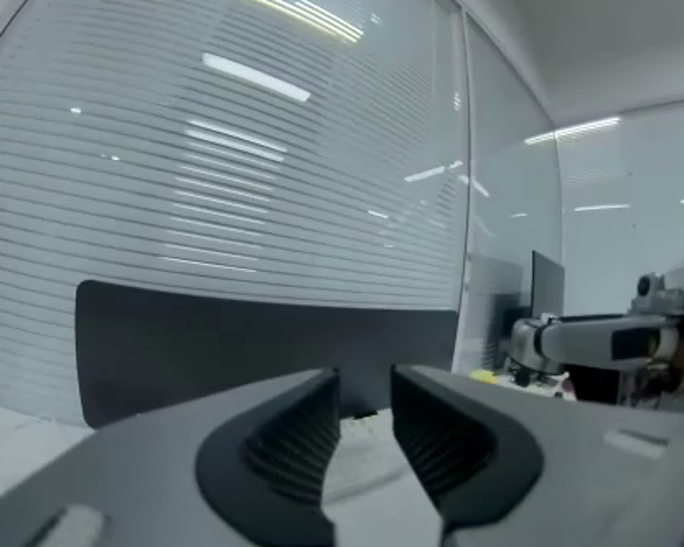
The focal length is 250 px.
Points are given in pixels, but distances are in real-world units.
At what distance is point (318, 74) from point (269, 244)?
37.5cm

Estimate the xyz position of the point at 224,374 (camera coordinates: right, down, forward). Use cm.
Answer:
(-18.0, 15.8, 35.6)

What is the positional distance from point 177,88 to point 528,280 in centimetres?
143.1

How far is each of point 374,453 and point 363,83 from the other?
0.756 metres

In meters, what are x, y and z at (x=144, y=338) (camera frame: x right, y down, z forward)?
(-0.274, 0.095, 0.294)

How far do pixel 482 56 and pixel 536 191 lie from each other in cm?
74.1

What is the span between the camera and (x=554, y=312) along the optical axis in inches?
34.42

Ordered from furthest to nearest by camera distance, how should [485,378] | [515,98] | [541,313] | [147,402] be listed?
[515,98]
[541,313]
[485,378]
[147,402]

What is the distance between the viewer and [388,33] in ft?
1.675

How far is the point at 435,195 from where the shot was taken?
626 mm

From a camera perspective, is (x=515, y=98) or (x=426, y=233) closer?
(x=426, y=233)

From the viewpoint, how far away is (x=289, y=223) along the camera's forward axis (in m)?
0.434

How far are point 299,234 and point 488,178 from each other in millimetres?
745

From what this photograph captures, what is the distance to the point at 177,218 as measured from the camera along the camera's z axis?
340 mm

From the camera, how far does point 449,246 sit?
2.185 feet

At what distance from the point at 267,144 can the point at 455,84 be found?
727 mm

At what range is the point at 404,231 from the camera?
0.574 metres

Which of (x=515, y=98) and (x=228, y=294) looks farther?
(x=515, y=98)

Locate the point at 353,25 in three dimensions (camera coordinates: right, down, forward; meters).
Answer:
(0.023, -0.627, 0.454)

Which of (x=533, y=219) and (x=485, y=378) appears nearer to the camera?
(x=485, y=378)

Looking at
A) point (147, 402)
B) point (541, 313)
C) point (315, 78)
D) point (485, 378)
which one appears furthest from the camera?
point (541, 313)

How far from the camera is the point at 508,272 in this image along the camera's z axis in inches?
35.30

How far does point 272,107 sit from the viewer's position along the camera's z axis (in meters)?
0.393
